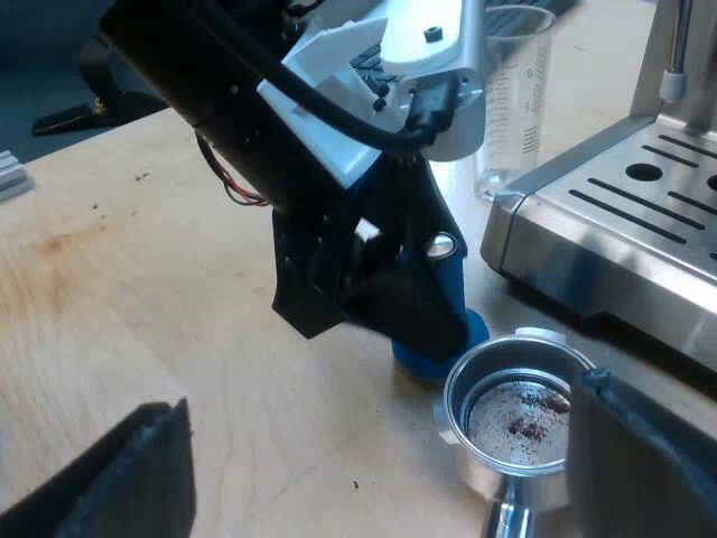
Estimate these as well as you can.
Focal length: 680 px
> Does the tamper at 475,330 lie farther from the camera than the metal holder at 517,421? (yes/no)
Yes.
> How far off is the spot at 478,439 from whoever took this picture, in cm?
26.1 cm, roughly.
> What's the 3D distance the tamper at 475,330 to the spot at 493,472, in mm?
Around 94 mm, point to point.
